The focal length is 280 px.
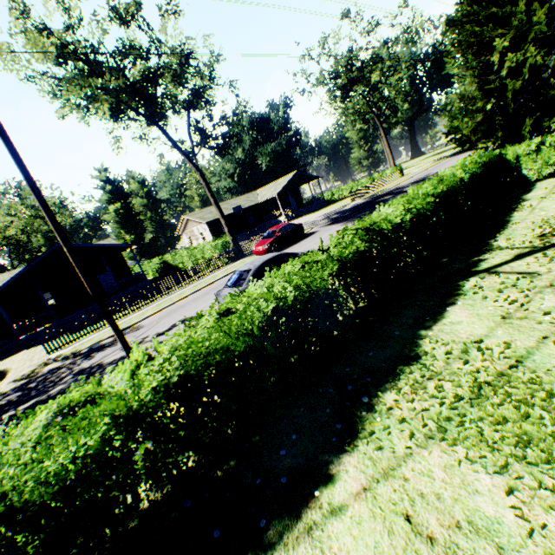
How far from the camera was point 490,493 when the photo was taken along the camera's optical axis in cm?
274

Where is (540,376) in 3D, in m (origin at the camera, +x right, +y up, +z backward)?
(3.48, -1.31, -3.67)

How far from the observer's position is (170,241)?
72.1 m

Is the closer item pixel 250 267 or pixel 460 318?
pixel 460 318

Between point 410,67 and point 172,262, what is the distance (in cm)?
3949

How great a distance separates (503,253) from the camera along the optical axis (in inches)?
289

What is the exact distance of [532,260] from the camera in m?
6.47

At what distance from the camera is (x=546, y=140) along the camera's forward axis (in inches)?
460

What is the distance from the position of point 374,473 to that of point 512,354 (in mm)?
2770

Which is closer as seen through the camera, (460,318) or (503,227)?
(460,318)

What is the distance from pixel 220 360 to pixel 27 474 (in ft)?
7.21

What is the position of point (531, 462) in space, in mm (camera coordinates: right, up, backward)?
(2574, -1879, -2816)

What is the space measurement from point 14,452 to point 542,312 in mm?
7534

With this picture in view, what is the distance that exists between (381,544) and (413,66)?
46.9 m

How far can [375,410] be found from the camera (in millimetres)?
4133

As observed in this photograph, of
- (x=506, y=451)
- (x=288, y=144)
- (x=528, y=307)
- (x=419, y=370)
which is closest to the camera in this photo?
(x=506, y=451)

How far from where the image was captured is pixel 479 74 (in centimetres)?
1694

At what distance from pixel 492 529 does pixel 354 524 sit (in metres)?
1.25

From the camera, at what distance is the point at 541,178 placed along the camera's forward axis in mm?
12359

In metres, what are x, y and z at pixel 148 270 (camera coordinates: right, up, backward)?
(-18.97, 1.09, -40.88)

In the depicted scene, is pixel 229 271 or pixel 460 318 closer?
pixel 460 318

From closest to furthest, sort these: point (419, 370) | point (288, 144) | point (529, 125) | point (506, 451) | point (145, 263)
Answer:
point (506, 451) → point (419, 370) → point (529, 125) → point (145, 263) → point (288, 144)

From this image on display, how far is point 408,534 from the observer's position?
2.68 m
